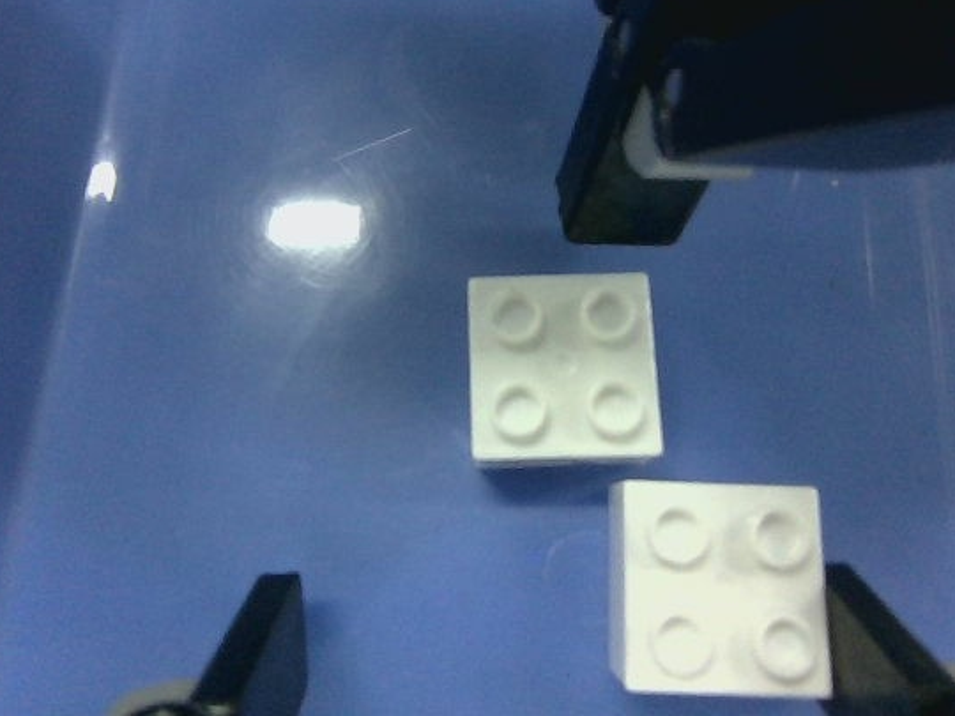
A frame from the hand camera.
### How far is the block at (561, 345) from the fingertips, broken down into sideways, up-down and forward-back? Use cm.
0.1 to the right, 5.0 up, 1.2 back

